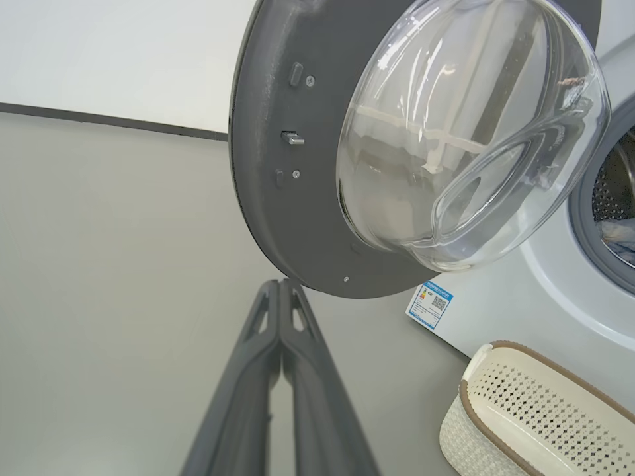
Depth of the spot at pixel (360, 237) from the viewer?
The depth is 37.3 centimetres.
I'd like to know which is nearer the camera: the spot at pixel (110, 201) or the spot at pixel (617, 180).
The spot at pixel (617, 180) is the nearer one.
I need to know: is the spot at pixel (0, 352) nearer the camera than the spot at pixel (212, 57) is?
yes
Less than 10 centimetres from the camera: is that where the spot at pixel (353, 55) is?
no
